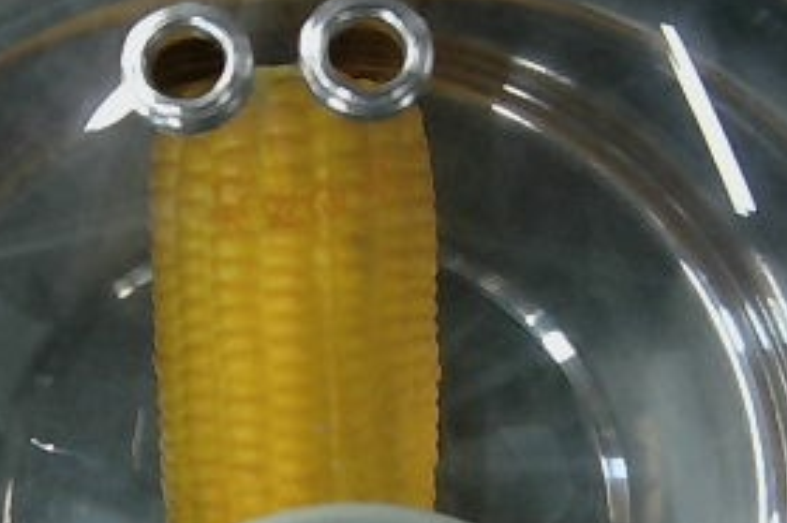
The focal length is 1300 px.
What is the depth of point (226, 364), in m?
0.217
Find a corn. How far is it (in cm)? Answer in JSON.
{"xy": [290, 215], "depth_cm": 21.3}
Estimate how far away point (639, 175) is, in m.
0.240
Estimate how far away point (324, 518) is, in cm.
15.0
